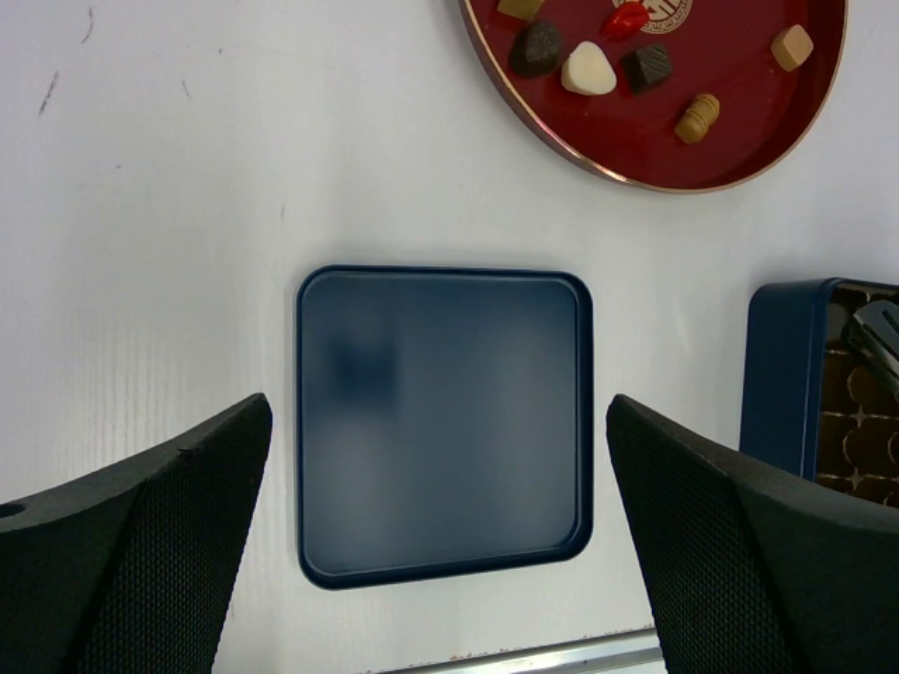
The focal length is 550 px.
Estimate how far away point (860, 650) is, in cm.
6.4
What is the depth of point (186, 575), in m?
0.10
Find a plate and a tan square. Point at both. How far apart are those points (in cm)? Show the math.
Plate: pixel (615, 134), depth ~ 36.7 cm
Tan square: pixel (791, 48), depth ~ 39.6 cm
Difference across the image ~ 15.6 cm
Depth difference = 39.6 - 36.7 = 2.9 cm
Distance = sqrt(difference across the image**2 + depth difference**2) = sqrt(15.6**2 + 2.9**2) = 15.9 cm
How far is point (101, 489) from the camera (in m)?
0.09
